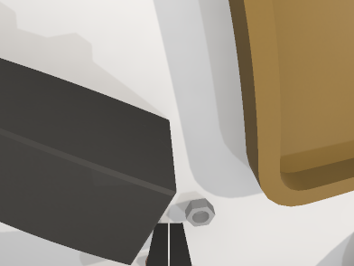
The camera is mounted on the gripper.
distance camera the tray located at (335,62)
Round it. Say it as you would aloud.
seven centimetres

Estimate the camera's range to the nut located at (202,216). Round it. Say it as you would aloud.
ten centimetres

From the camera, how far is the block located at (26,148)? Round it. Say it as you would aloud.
four centimetres

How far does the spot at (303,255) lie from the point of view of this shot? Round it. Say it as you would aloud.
twelve centimetres

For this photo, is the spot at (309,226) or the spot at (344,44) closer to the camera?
the spot at (344,44)

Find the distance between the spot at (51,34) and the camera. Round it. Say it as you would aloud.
seven centimetres

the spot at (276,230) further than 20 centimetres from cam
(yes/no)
no

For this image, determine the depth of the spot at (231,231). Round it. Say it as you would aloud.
eleven centimetres

